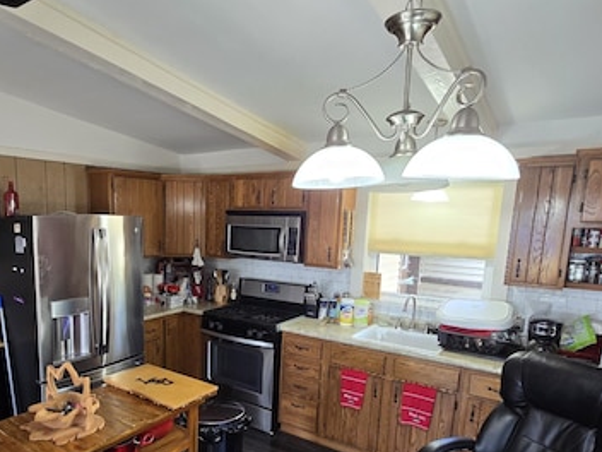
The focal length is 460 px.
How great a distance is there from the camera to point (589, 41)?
96.1 inches

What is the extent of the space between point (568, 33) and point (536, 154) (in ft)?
4.12

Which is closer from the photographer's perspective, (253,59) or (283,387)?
(253,59)

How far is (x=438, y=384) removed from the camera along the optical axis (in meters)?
3.12

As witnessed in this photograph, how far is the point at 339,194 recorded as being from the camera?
3849 mm

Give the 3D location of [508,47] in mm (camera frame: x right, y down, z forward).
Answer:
(918, -792, 2495)

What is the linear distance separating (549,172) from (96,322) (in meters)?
3.18

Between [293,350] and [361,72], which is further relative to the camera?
[293,350]

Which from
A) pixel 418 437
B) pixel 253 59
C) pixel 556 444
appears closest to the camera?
pixel 556 444

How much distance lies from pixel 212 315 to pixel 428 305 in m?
1.79

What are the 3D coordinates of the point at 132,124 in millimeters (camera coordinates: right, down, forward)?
(-1509, -881, 4005)

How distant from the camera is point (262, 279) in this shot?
14.7 ft

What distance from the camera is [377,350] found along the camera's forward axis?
131 inches

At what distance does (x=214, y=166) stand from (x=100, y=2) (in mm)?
2644

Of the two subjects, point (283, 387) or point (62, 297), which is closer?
point (62, 297)

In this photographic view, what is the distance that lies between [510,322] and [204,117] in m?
2.51

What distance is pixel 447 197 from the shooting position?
369 cm

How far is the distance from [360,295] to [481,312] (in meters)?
0.99

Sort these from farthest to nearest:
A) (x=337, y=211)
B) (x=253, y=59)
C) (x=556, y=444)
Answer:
(x=337, y=211) > (x=253, y=59) > (x=556, y=444)

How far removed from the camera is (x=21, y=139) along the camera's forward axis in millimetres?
3462

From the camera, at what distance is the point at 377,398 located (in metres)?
3.33

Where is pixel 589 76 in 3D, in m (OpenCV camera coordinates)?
(1.41, -0.71, 2.78)

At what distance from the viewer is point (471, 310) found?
3428 mm
